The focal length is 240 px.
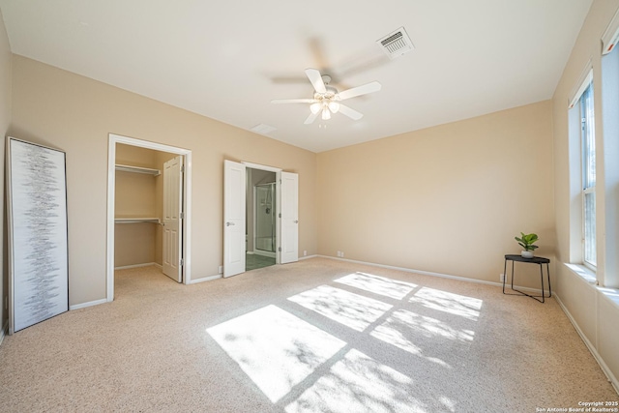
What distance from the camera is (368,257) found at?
530cm

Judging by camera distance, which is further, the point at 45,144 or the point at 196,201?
the point at 196,201

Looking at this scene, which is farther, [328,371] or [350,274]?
[350,274]

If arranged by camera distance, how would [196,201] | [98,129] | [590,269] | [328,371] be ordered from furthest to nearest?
[196,201] → [98,129] → [590,269] → [328,371]

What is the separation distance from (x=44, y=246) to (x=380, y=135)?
5.30 meters

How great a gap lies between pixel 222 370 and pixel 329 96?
9.31 ft

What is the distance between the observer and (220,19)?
2.05 meters

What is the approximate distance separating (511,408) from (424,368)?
50cm

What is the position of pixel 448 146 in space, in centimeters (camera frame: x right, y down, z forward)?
(248, -107, 425)

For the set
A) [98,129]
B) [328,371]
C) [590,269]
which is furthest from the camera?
[98,129]

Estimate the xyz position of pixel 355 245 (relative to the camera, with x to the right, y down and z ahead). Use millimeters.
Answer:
(1068, 900, 5516)

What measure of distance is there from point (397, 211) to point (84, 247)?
4945 mm

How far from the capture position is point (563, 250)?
293 cm

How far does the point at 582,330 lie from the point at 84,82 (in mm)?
5901

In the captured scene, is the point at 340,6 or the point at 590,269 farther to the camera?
the point at 590,269

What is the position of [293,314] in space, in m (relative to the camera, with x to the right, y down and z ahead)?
(-0.18, 1.23, 2.68)

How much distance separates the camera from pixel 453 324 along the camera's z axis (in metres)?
2.46

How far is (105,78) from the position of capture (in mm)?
2945

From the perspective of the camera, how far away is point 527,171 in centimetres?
355

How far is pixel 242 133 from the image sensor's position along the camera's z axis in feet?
15.2

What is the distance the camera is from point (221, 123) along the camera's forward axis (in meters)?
4.30

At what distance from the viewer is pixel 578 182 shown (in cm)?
263

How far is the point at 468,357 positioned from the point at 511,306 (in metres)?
1.60
